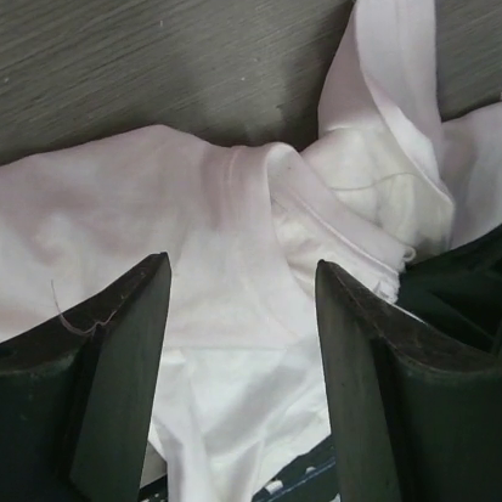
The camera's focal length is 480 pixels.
**What is the current distance between the fingertips and the t-shirt near <223, 235>? Reply in plain English.**
The t-shirt near <223, 235> sits 2.9 in from the gripper's fingertips.

